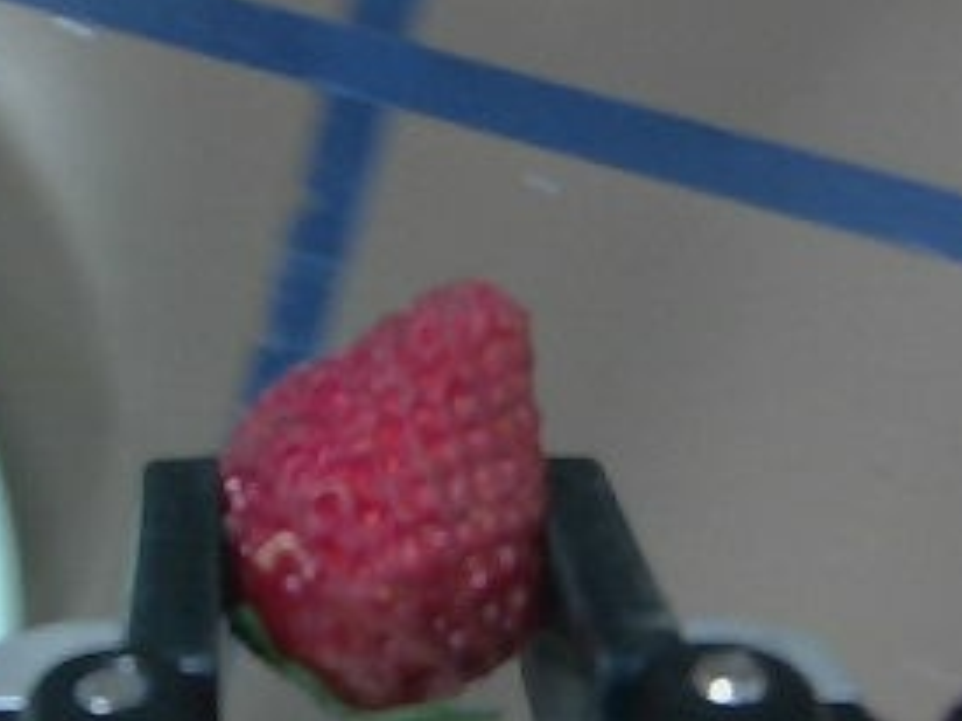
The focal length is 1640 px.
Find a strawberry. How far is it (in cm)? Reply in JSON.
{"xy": [393, 491], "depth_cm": 13.3}
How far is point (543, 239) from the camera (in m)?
0.235
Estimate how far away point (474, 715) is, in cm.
21.6
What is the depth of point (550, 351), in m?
0.241
